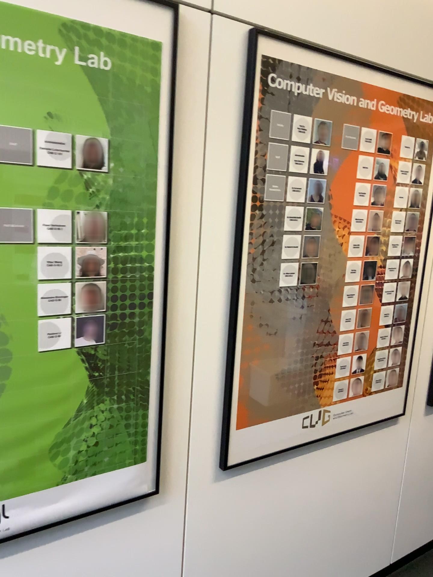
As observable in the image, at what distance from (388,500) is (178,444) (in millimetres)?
1220

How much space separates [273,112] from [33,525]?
127cm

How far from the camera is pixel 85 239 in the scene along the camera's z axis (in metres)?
1.14

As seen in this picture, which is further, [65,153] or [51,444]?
[51,444]

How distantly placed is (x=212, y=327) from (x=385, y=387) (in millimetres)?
912

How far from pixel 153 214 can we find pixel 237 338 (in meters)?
0.47

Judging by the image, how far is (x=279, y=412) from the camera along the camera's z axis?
1603 millimetres

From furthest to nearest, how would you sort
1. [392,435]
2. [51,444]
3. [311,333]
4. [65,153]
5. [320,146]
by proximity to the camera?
1. [392,435]
2. [311,333]
3. [320,146]
4. [51,444]
5. [65,153]

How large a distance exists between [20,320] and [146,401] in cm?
41

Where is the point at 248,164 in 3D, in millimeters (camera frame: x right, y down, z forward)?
(92, -334, 1358)

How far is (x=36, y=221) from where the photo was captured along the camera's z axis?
1.07 metres

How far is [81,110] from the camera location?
3.54 ft

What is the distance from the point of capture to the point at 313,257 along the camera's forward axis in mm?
1565

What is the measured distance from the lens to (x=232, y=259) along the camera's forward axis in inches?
55.1

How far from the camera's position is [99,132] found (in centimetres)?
111

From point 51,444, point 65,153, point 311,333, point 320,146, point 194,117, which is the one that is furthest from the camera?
point 311,333

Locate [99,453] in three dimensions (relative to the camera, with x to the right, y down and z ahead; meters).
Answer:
(-0.30, 0.45, 1.25)

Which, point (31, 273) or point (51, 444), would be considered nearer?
point (31, 273)

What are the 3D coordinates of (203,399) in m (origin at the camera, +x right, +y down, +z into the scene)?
(-0.04, 0.35, 1.44)

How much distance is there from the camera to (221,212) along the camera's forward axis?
136 centimetres

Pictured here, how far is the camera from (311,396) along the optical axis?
1.69 m

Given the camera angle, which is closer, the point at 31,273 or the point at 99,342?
the point at 31,273

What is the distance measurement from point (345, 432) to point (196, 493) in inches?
26.1
